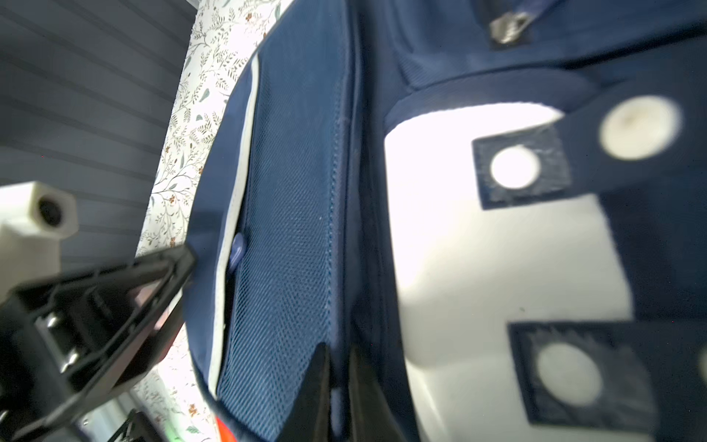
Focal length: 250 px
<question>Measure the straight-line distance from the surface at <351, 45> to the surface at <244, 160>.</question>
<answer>That's roughly 9.9 centimetres.</answer>
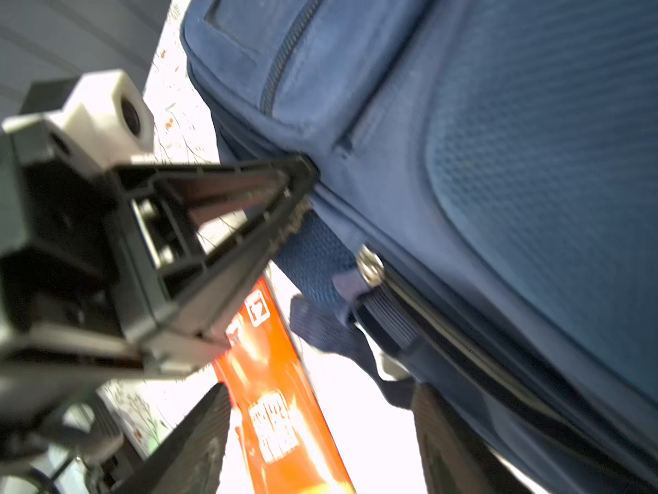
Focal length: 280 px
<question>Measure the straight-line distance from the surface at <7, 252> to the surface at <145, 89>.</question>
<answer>That's roughly 44.5 centimetres.</answer>
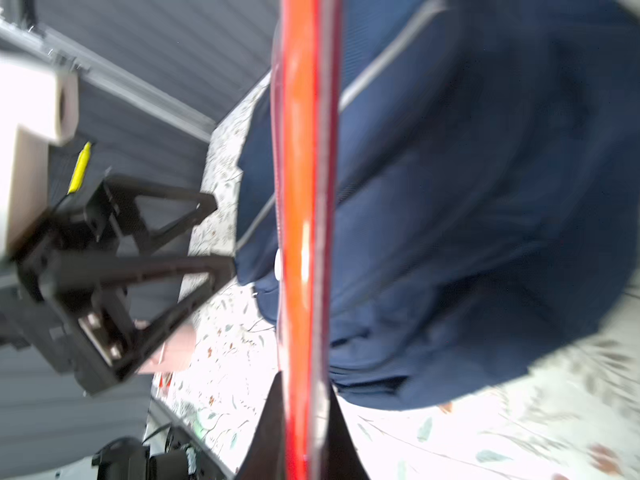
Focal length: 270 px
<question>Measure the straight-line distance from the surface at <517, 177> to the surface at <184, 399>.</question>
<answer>That's roughly 64.0 centimetres.</answer>
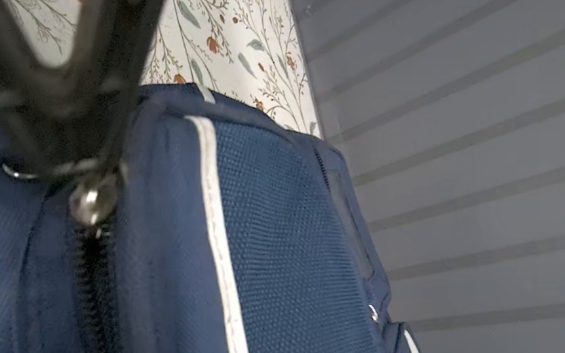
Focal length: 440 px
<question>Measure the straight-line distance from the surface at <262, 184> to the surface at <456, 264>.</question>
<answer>That's roughly 43.7 centimetres.</answer>
